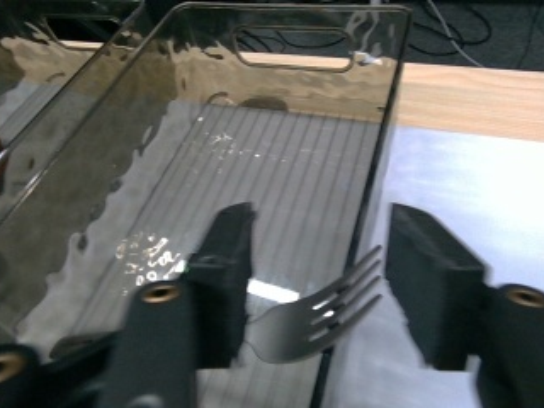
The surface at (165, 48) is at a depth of 24.8 centimetres.
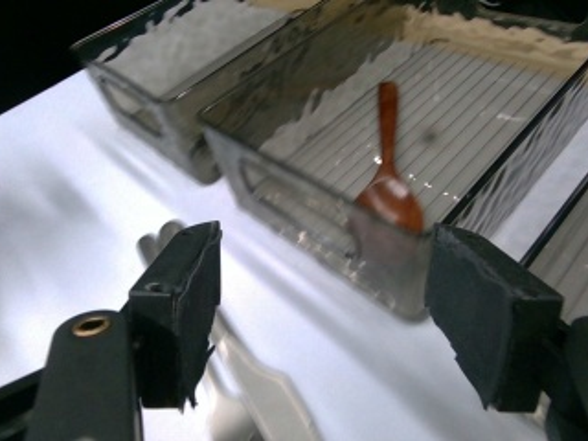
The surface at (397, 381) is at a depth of 18.8 centimetres.
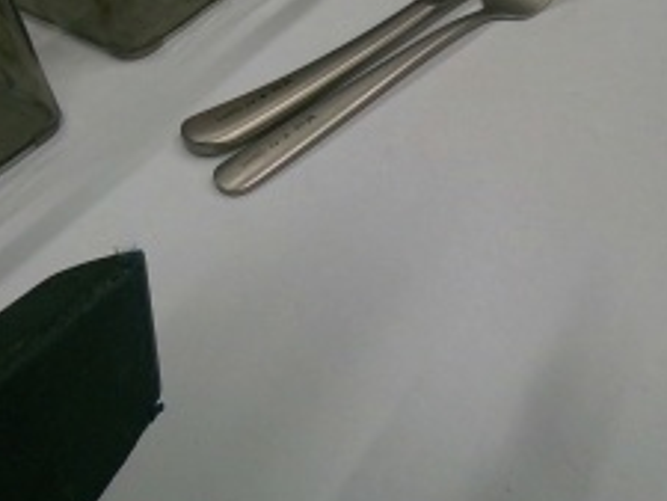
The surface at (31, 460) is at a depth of 6.8 centimetres.
